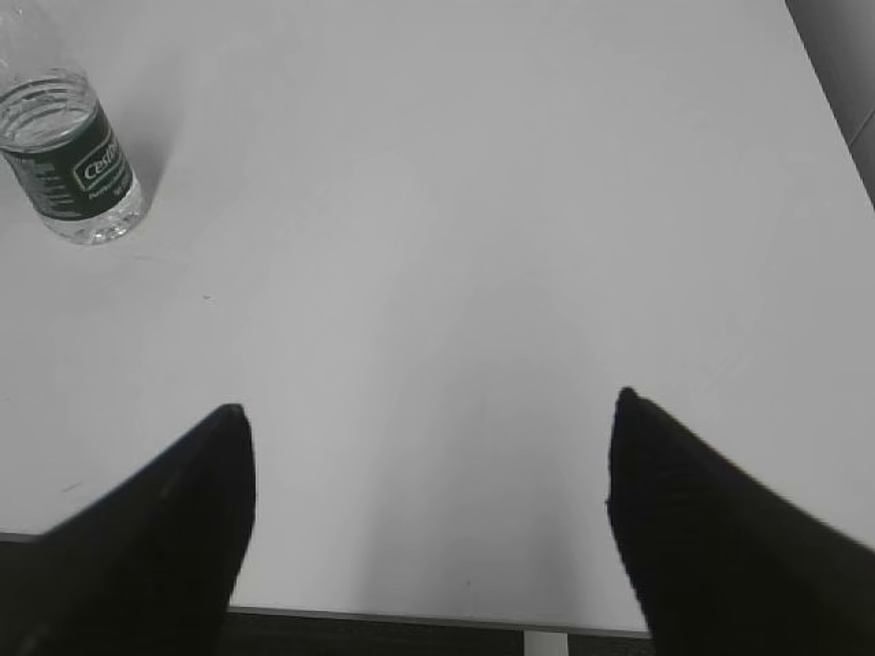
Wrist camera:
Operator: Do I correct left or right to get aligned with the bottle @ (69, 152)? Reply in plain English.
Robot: In the photo, the bottle @ (69, 152) is found to the left of the gripper.
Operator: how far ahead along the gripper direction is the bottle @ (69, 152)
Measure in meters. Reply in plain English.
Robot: Along the gripper's pointing direction, the bottle @ (69, 152) lies ahead of the fingertips by 0.257 m.
